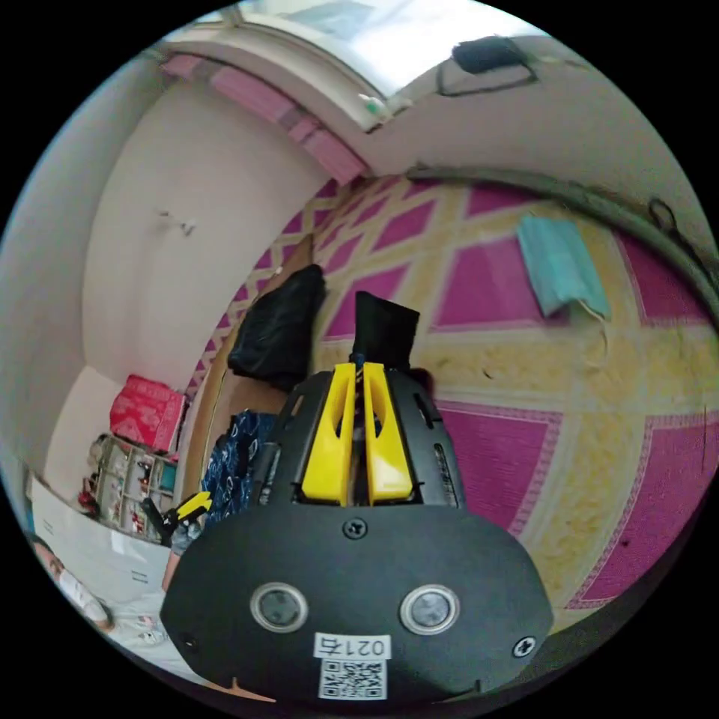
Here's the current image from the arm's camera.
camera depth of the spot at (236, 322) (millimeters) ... 2003
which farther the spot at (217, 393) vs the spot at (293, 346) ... spot at (217, 393)
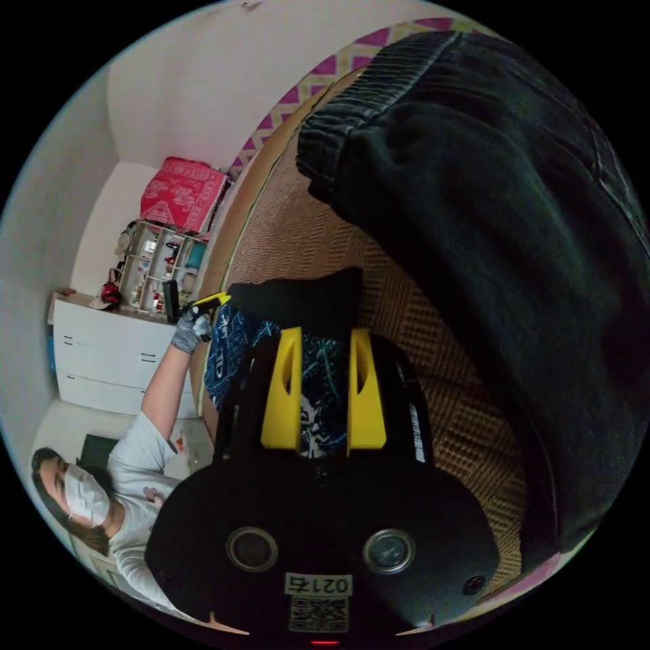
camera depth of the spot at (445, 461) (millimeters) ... 98
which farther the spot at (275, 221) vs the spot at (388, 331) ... spot at (275, 221)
